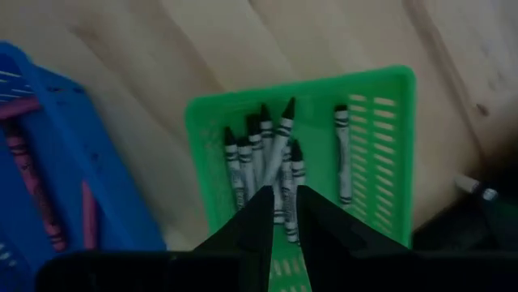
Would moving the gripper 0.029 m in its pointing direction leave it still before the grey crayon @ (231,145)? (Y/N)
Y

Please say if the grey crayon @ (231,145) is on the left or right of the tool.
Left!

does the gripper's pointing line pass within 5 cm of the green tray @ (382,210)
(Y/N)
N

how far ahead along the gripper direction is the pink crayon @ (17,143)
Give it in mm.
Estimated 50 mm.

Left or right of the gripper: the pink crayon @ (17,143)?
It's left for the pink crayon @ (17,143).

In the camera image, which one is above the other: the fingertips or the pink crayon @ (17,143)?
In the camera image, the pink crayon @ (17,143) is above the fingertips.

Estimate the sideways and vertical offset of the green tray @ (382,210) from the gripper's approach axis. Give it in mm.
Move the gripper 65 mm right and 40 mm down.

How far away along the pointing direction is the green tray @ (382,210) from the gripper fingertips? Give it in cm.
4.5 cm or so.

